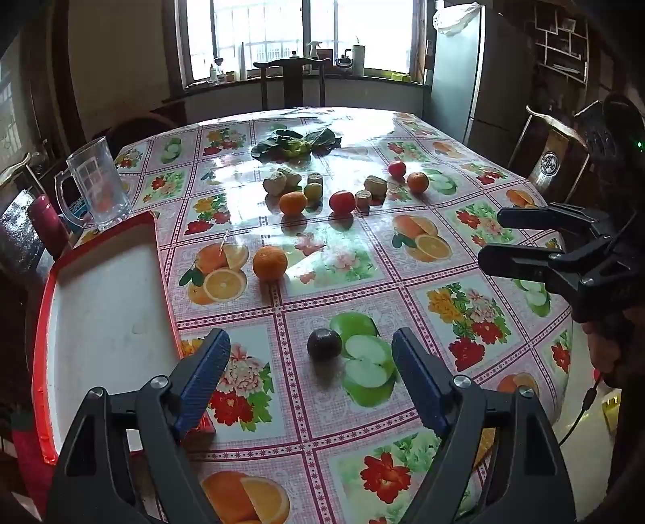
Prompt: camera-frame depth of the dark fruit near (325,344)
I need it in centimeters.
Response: 18.5 cm

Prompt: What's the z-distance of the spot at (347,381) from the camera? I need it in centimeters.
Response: 17.9 cm

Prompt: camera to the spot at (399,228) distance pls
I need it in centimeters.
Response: 30.7 cm

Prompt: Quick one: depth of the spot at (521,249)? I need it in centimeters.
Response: 9.7 cm

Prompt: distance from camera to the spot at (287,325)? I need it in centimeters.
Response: 21.4 cm

